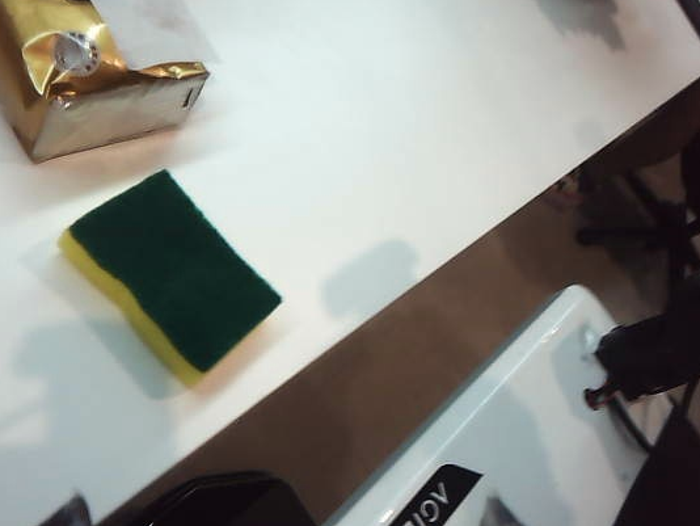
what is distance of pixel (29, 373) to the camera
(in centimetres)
28.9 centimetres.
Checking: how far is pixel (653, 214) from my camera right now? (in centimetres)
228.2 centimetres.
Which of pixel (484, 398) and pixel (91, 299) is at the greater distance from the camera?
Pixel (484, 398).
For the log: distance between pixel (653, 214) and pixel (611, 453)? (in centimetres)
202.6 centimetres.
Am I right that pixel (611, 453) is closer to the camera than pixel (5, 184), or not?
No.
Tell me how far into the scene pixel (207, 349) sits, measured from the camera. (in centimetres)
31.1 centimetres.
